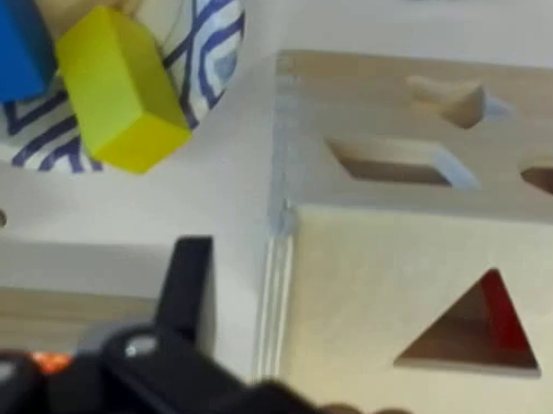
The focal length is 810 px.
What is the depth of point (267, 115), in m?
0.353
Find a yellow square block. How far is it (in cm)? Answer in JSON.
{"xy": [131, 121], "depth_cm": 28.3}
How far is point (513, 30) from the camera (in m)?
0.331
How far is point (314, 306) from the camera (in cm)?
23.4
